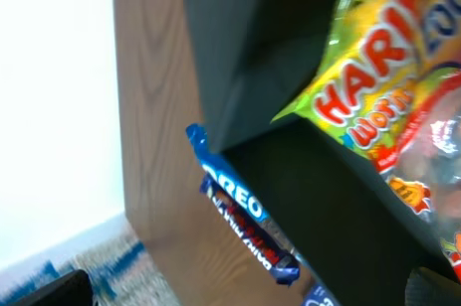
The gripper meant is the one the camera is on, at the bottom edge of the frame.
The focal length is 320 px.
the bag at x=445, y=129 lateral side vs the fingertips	Right
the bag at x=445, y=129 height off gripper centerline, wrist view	3 cm up
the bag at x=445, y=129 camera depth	14 cm
